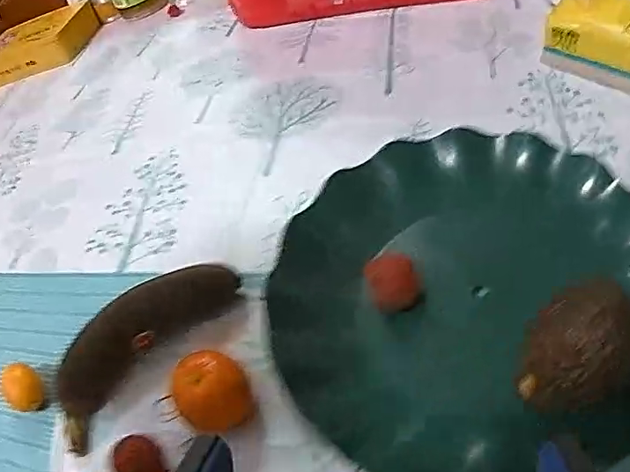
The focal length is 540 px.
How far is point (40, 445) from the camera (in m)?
0.291
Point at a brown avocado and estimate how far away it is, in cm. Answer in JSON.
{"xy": [590, 342], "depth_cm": 22.6}
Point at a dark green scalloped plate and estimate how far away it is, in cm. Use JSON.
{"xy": [471, 171], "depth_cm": 34.8}
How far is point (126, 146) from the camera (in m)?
0.441
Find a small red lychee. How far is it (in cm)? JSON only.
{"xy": [389, 281], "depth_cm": 28.9}
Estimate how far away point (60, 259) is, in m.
0.376
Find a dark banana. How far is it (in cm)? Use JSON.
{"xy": [150, 329], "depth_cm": 30.6}
